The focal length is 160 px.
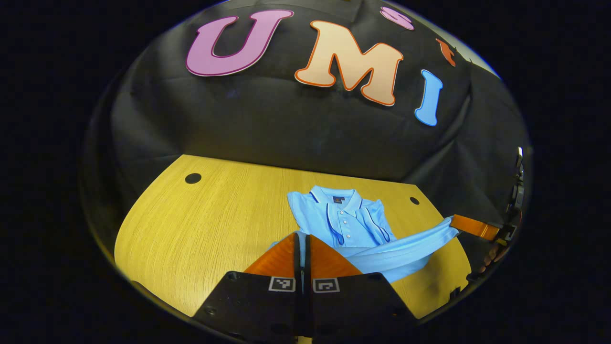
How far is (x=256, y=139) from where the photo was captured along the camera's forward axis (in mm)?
434

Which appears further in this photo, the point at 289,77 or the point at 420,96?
the point at 420,96

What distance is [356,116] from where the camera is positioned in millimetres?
411

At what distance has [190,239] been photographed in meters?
0.216

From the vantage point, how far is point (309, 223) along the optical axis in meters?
0.323

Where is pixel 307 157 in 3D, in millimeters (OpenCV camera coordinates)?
(4, -61, 497)

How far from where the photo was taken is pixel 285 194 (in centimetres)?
40.9

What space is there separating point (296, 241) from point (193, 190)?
14.20 inches

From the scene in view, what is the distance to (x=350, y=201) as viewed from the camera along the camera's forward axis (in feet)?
1.357

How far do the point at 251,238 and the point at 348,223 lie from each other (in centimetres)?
22.9

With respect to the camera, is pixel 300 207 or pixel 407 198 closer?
pixel 300 207

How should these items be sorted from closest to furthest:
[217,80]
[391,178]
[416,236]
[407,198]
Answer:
[416,236] < [217,80] < [407,198] < [391,178]

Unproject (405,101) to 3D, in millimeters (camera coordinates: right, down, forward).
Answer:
(337, -279, 374)

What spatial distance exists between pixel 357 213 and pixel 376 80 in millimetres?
444

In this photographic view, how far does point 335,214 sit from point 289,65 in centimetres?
45.4

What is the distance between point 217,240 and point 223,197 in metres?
0.136

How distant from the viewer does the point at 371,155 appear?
0.507 metres

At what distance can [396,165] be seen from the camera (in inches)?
21.62

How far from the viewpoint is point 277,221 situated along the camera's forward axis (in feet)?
1.054

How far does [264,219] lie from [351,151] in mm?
362

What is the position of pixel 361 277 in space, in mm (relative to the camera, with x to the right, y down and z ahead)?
(31, 66, 63)

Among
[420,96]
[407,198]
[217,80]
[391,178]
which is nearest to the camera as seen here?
[217,80]

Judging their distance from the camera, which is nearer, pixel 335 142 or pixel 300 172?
pixel 335 142
